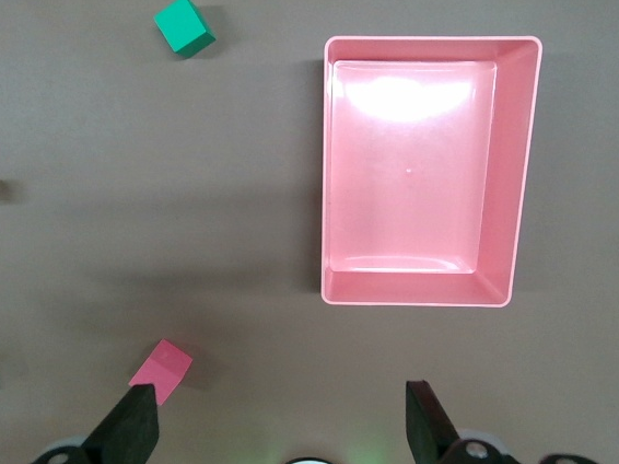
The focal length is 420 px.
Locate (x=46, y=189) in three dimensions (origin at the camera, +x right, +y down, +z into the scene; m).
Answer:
(-0.396, -0.063, 0.633)

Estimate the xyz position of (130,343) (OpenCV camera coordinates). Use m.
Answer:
(-0.292, 0.182, 0.689)

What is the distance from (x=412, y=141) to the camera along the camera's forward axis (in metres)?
0.593

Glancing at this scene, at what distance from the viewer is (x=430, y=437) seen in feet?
0.384

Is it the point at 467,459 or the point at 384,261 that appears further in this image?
the point at 384,261

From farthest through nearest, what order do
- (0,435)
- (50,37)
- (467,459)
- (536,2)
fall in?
(0,435), (50,37), (536,2), (467,459)

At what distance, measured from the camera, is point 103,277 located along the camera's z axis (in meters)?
0.663

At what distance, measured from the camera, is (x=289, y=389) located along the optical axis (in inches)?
27.42

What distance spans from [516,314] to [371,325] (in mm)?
224

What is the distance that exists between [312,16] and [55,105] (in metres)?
0.386

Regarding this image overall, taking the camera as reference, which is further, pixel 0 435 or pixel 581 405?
pixel 0 435

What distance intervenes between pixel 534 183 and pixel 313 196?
0.316 meters

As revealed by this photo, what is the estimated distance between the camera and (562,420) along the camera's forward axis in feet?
2.261

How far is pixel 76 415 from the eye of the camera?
0.727 metres

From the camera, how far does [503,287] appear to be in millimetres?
548

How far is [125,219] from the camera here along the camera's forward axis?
0.639m

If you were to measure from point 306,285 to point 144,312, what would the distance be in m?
0.264

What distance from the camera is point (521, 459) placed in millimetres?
711

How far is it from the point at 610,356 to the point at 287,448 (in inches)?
21.53

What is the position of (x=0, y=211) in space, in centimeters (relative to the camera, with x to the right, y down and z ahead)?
(-47.4, -3.1, 64.4)

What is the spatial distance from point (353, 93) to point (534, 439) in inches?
24.98

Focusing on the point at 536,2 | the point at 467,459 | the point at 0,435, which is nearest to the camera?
the point at 467,459

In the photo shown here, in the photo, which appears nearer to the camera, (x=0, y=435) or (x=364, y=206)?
(x=364, y=206)
